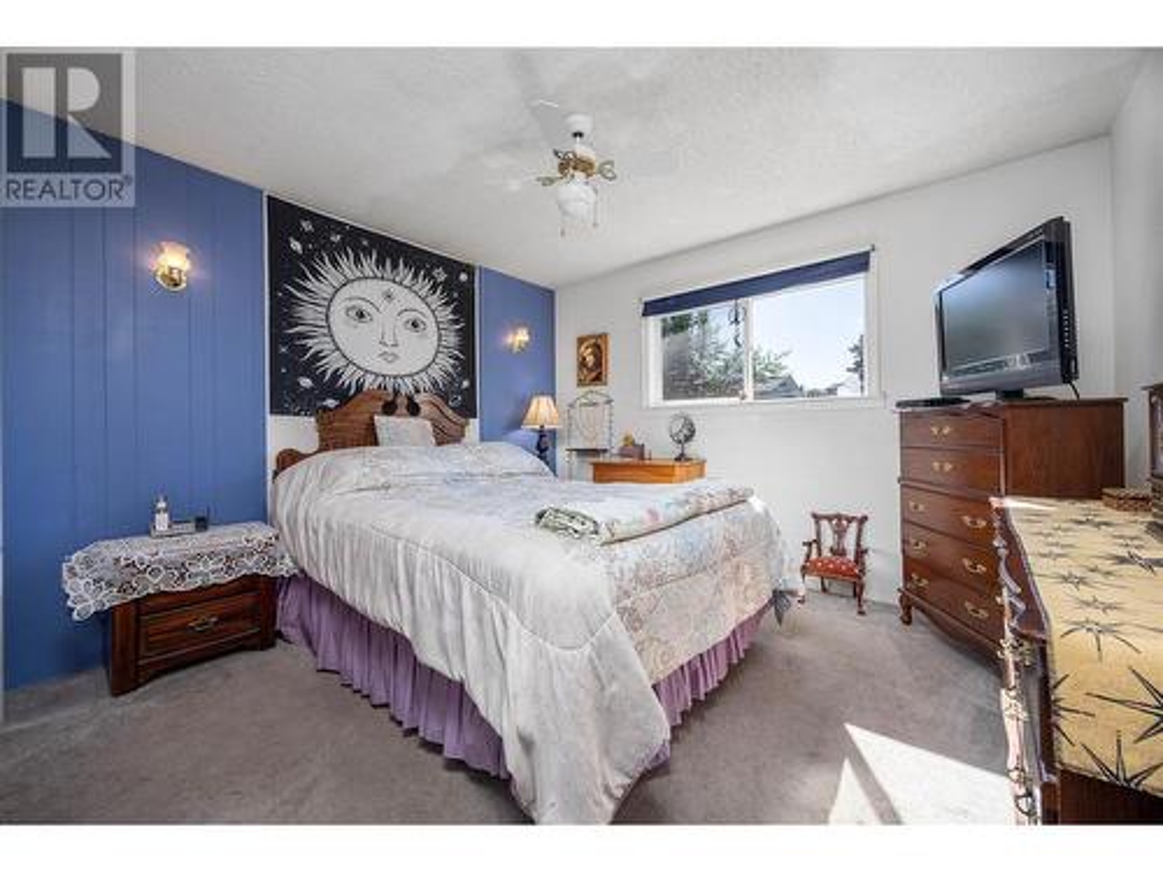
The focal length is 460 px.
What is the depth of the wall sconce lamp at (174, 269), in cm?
240.8
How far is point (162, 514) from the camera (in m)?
2.27
